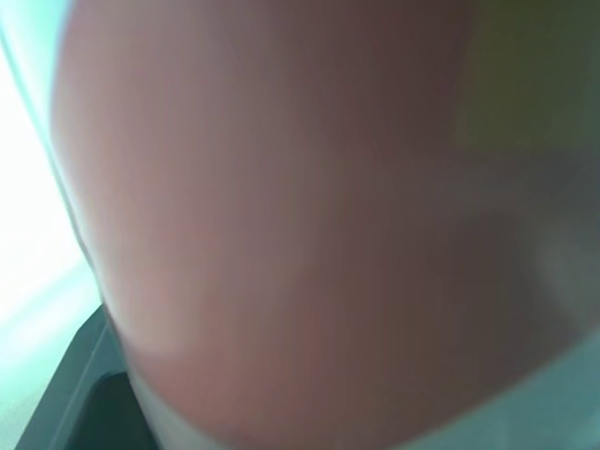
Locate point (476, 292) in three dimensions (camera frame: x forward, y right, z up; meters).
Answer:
(0.088, 0.034, -0.013)

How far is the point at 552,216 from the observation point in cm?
7.4

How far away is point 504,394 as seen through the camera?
0.302 feet

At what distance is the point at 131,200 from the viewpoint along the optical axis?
74 mm

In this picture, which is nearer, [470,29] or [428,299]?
[470,29]

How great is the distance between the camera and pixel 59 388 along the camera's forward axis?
7.0 cm

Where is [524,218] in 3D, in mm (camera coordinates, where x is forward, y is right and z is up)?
(61, 30, 1)

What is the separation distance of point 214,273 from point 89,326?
0.039m

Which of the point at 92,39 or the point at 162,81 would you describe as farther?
the point at 92,39

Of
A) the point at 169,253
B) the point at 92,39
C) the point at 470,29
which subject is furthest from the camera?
the point at 92,39

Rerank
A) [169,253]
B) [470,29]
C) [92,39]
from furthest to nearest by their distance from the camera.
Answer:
[92,39] > [169,253] > [470,29]

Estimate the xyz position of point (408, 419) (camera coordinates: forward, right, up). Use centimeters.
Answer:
(8.9, 2.1, -3.8)

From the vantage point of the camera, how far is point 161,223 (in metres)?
0.068

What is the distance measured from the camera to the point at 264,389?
0.306 ft

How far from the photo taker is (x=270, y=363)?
0.092 m

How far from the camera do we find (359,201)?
0.049 metres

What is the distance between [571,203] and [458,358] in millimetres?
36

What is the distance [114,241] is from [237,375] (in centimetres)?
3.8

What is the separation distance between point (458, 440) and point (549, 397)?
0.075ft

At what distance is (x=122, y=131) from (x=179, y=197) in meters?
0.025

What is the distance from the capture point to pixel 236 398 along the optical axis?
0.095m

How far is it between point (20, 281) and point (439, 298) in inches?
5.74
